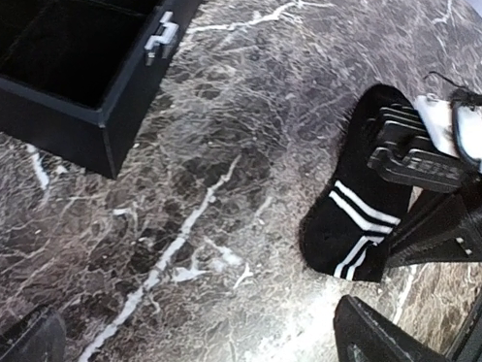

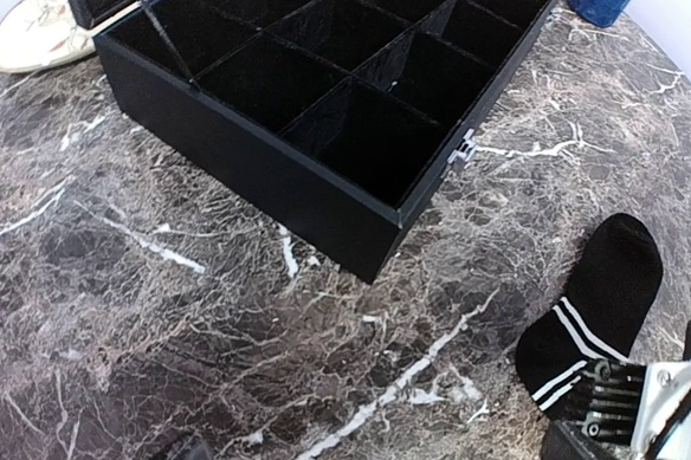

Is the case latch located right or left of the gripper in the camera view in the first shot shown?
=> left
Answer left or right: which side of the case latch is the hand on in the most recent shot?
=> left
